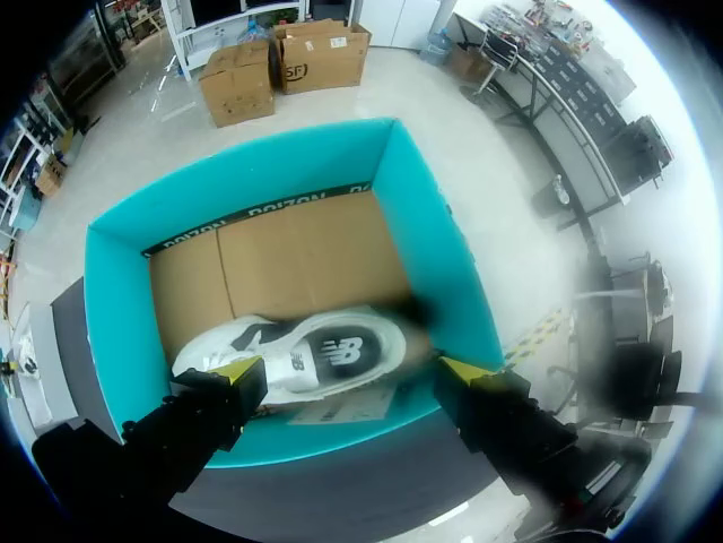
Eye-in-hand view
pixel (449, 197) rearward offset from pixel (346, 140) - 108.3 centimeters
pixel (484, 458) rearward offset from pixel (174, 208) - 7.1 centimeters
pixel (312, 250) rearward offset from pixel (276, 371) - 11.9 centimeters
spatial distance pixel (312, 250) to pixel (261, 301) - 10.2 centimeters
d(pixel (484, 458), pixel (174, 208)) - 64.7 centimeters
d(pixel (346, 140), pixel (276, 371)) - 25.9 centimeters
